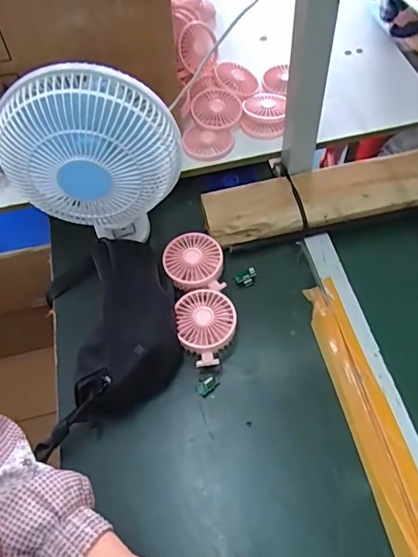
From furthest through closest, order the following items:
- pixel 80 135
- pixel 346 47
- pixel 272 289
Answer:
pixel 346 47 → pixel 272 289 → pixel 80 135

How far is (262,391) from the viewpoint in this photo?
2.154 ft

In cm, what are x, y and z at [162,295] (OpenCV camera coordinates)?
(-6.6, 2.4, 67.8)

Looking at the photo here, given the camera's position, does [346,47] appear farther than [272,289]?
Yes

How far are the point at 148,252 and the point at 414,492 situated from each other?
0.473m

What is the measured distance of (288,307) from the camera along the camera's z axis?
715 millimetres

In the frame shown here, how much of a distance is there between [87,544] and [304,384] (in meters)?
0.404

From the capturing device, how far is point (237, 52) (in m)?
1.019

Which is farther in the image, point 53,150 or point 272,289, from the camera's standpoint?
point 272,289

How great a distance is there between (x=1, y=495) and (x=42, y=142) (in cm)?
34.8

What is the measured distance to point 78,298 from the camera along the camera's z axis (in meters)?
0.753

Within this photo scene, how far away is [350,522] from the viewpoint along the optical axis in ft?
1.861

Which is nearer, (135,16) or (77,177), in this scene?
(77,177)

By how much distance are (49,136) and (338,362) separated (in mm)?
465

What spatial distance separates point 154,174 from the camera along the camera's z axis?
1.882 ft

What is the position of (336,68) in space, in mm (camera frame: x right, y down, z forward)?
(256, -422, 965)

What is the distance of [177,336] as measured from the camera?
663 millimetres

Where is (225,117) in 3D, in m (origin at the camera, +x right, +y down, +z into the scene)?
(0.030, -0.286, 0.850)

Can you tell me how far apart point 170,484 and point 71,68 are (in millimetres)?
495

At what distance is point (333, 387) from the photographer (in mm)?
651

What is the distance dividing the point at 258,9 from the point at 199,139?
0.339 m

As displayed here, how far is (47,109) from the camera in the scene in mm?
507

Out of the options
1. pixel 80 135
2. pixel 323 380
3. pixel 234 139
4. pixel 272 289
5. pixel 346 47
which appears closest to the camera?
pixel 80 135
